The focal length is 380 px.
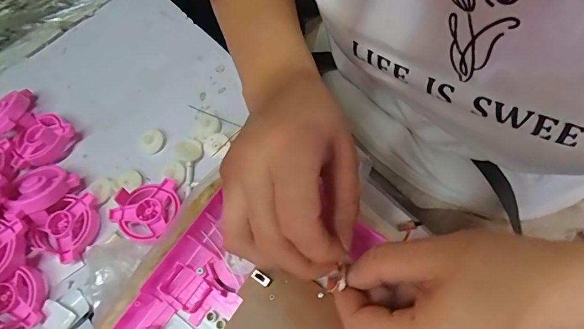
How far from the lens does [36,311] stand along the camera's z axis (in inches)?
11.19

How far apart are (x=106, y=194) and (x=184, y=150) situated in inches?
2.89

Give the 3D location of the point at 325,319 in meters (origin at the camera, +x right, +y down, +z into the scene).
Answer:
(0.021, 0.098, 0.242)

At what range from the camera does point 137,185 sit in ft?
1.072

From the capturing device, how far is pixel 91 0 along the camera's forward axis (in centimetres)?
42.3

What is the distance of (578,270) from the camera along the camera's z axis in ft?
0.546

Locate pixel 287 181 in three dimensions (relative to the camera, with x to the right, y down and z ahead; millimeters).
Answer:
(-2, 9, 188)

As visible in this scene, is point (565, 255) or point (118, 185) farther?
point (118, 185)

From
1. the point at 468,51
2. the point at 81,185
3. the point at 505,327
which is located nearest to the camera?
the point at 505,327

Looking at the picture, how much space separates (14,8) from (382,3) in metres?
0.404

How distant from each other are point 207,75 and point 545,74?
0.281m

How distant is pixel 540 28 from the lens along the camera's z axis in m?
0.168

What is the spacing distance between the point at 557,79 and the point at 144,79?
0.338 meters

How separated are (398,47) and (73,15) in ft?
1.191

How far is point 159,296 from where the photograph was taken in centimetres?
25.7

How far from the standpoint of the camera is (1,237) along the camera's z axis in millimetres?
290

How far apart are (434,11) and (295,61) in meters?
0.093

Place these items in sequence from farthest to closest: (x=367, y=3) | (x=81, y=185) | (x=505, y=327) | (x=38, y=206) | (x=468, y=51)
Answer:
(x=81, y=185), (x=38, y=206), (x=367, y=3), (x=468, y=51), (x=505, y=327)

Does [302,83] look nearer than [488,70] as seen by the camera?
No

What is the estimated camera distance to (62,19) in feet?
1.351

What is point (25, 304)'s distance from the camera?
284 millimetres

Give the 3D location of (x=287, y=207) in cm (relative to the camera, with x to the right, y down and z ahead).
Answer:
(-0.2, 2.1, 18.9)
